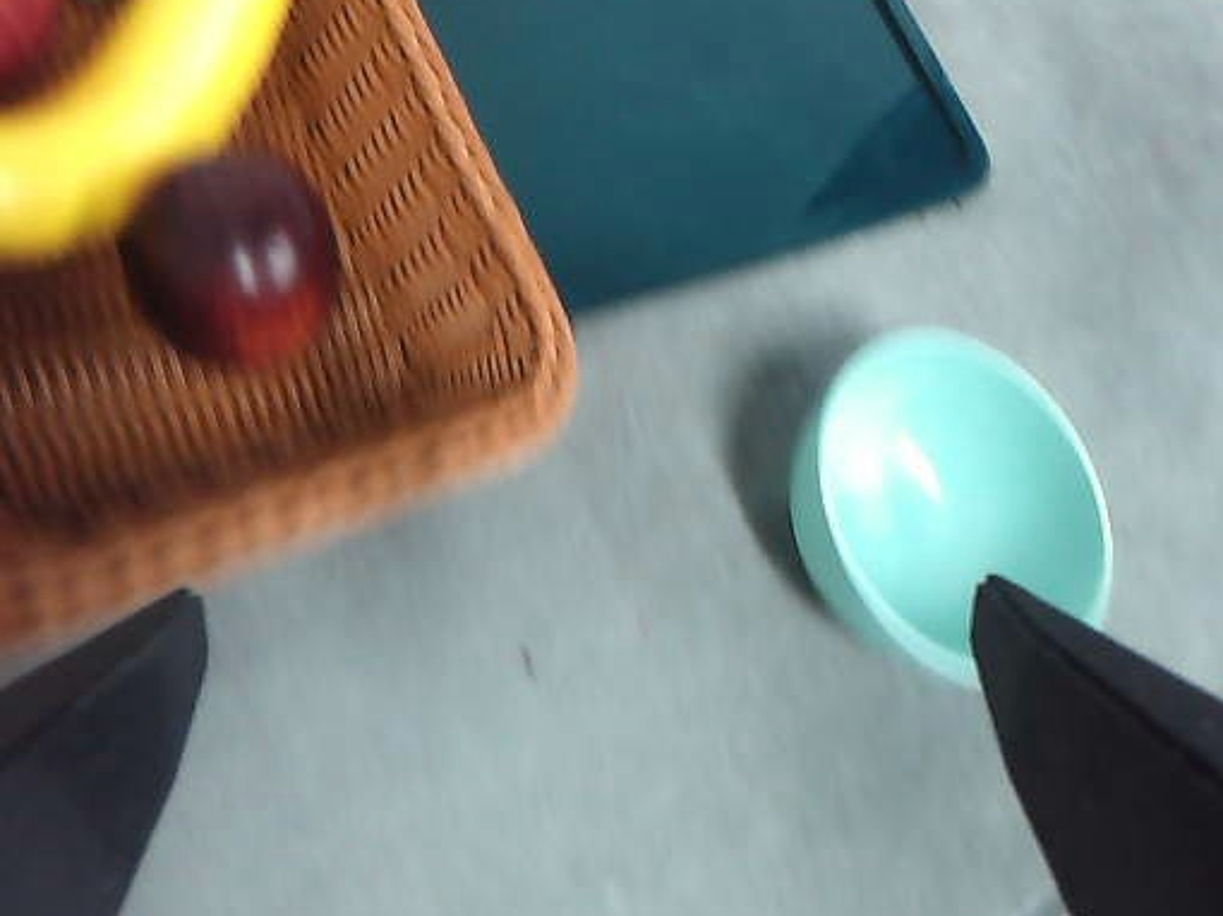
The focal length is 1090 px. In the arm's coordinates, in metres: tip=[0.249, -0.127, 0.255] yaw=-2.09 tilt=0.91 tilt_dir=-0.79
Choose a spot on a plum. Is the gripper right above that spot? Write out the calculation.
Plum: pixel (233, 260)
Going straight down, the gripper lands at: (337, 822)
Error right in the image ≈ -0.053 m
Error up in the image ≈ 0.133 m
Image right, in the arm's axes = (cos(yaw), sin(yaw)) = (cos(-2.09), sin(-2.09)) = (-0.496, -0.868)
Image up, in the arm's axes = (-sin(yaw), cos(yaw)) = (0.868, -0.496)
Move = error right × image right + error up × image up = -0.053 × (-0.496, -0.868) + 0.133 × (0.868, -0.496) = (0.142, -0.020) m
Goal = tip + move = (0.249, -0.127) + (0.142, -0.020) = (0.391, -0.147) m
Distance to move = √(0.142² + (-0.020)²) = 0.143 m
Lined up (within 0.02 m)? 0.143 ≥ 0.02, so no
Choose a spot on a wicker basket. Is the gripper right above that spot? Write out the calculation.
Wicker basket: pixel (411, 288)
Going straight down, the gripper lands at: (337, 822)
Error right in the image ≈ 0.001 m
Error up in the image ≈ 0.162 m
Image right, in the arm's axes = (cos(yaw), sin(yaw)) = (cos(-2.09), sin(-2.09)) = (-0.496, -0.868)
Image up, in the arm's axes = (-sin(yaw), cos(yaw)) = (0.868, -0.496)
Move = error right × image right + error up × image up = 0.001 × (-0.496, -0.868) + 0.162 × (0.868, -0.496) = (0.140, -0.081) m
Goal = tip + move = (0.249, -0.127) + (0.140, -0.081) = (0.389, -0.208) m
Distance to move = √(0.140² + (-0.081)²) = 0.162 m
Lined up (within 0.02 m)? 0.162 ≥ 0.02, so no
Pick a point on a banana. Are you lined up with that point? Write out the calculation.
Banana: pixel (123, 39)
Going straight down, the gripper lands at: (337, 822)
Error right in the image ≈ -0.097 m
Error up in the image ≈ 0.212 m
Image right, in the arm's axes = (cos(yaw), sin(yaw)) = (cos(-2.09), sin(-2.09)) = (-0.496, -0.868)
Image up, in the arm's axes = (-sin(yaw), cos(yaw)) = (0.868, -0.496)
Move = error right × image right + error up × image up = -0.097 × (-0.496, -0.868) + 0.212 × (0.868, -0.496) = (0.232, -0.021) m
Goal = tip + move = (0.249, -0.127) + (0.232, -0.021) = (0.481, -0.148) m
Distance to move = √(0.232² + (-0.021)²) = 0.233 m
Lined up (within 0.02 m)? 0.233 ≥ 0.02, so no
